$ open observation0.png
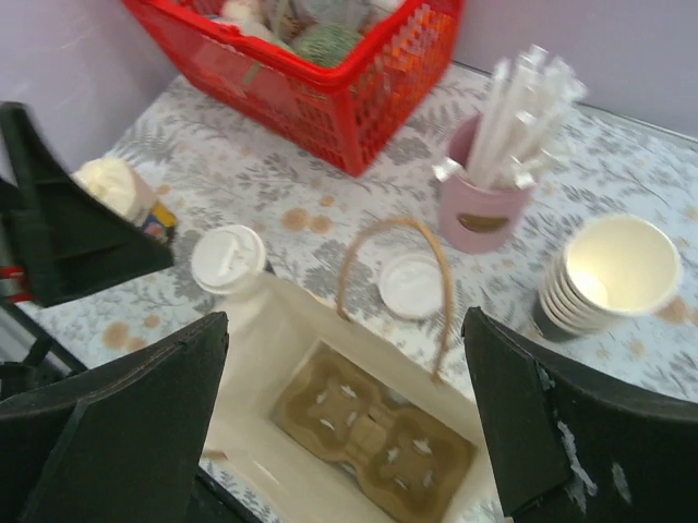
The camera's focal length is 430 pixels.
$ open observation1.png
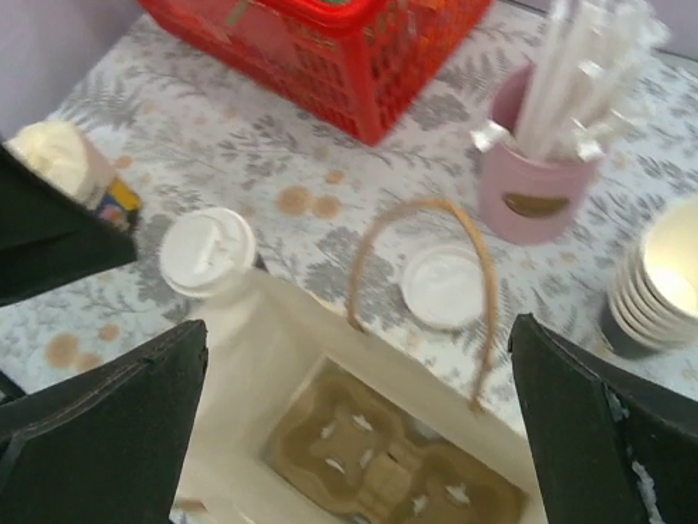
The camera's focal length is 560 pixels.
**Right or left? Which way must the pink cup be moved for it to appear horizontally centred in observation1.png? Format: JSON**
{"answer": "left"}

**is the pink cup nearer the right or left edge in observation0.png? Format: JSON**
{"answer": "right"}

